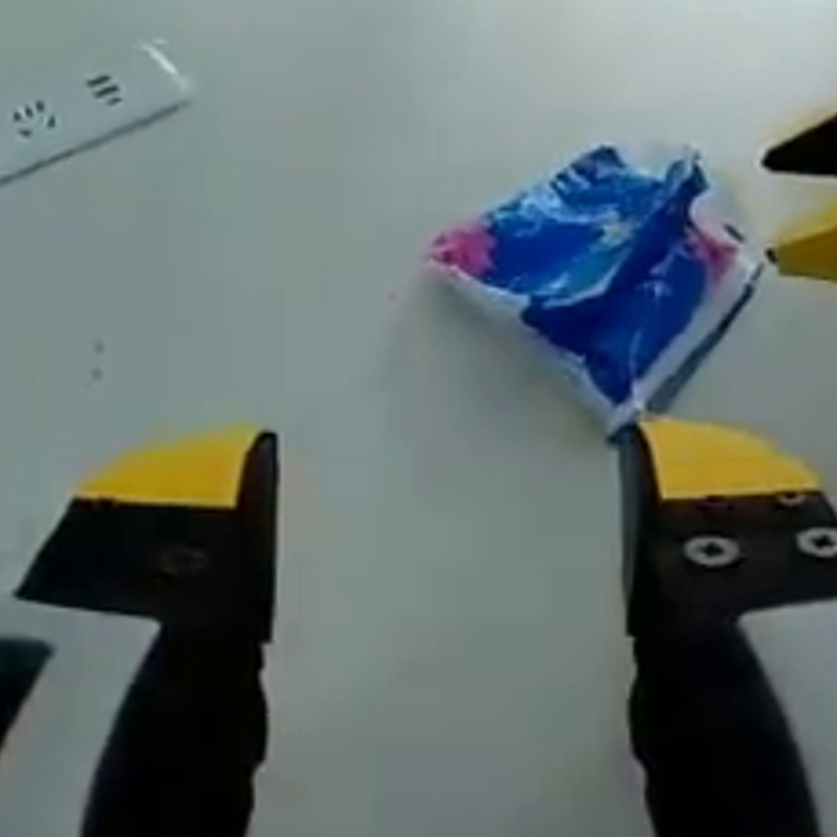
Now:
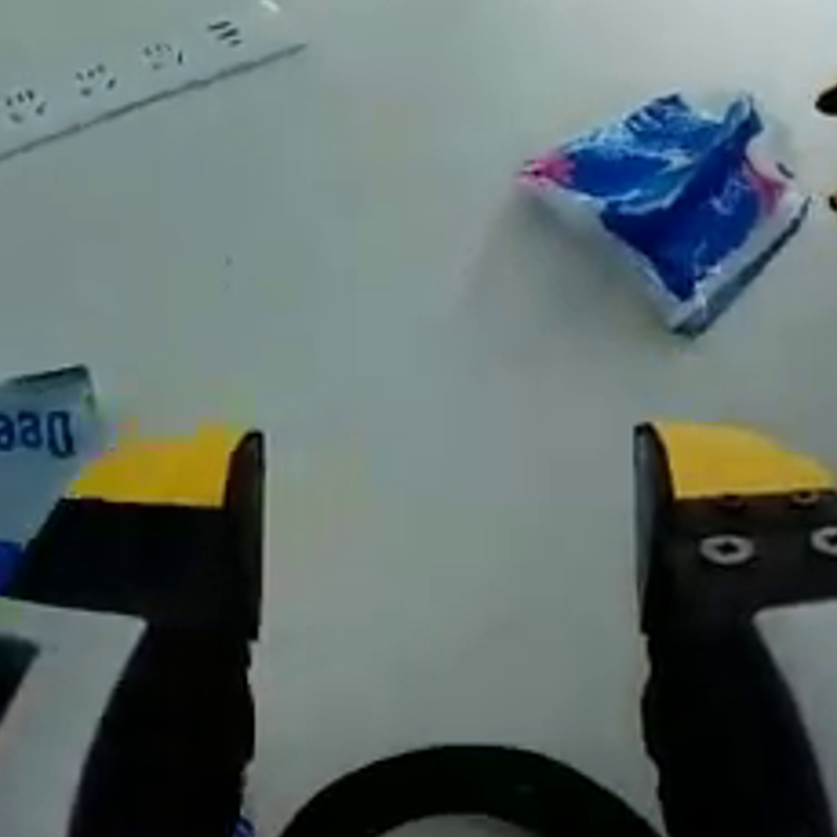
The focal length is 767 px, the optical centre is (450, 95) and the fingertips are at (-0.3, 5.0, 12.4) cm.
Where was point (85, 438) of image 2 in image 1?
out of view
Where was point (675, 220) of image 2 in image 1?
[608, 307]
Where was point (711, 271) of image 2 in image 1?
[650, 366]
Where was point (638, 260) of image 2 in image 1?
[567, 360]
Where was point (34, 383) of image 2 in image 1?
out of view
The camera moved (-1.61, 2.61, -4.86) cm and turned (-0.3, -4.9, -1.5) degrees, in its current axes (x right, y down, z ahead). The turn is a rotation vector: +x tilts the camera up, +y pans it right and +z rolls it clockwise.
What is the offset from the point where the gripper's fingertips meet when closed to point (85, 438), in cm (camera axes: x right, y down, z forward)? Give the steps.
In image 1: out of view, so can't triangulate
Estimated depth ≈ 20.4 cm
Right of the camera ≈ -11.5 cm
Down from the camera ≈ 10.8 cm
Offset = (right, down, depth) - fingertips = (-11.5, 10.8, 20.4) - (-0.3, 5.0, 12.4) = (-11.2, 5.8, 8.0) cm
Between the fingers? no
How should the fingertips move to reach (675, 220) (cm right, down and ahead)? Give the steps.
In image 1: (608, 307)
Lens distortion: small
Corrected for the turn = (608, 307) rotated by (0.3, 4.9, 1.5) degrees = (672, 312)
Disparity in y = 312 - 220 = 92 px
Pixels from centre = 312 - 95 = 217 px
Depth = (focal length × move down - pixels from centre × move ahead) / disparity = (767 × 2.61 - 217 × (-4.86)) / 92 = (2001.87 - (-1054.62)) / 92 = 3056.49 / 92 = 33.2 cm
Right of the camera ≈ 10.1 cm
Down from the camera ≈ 5.6 cm
Offset = (right, down, depth) - fingertips = (10.1, 5.6, 33.2) - (-0.3, 5.0, 12.4) = (10.4, 0.6, 20.8) cm
Between the fingers? no
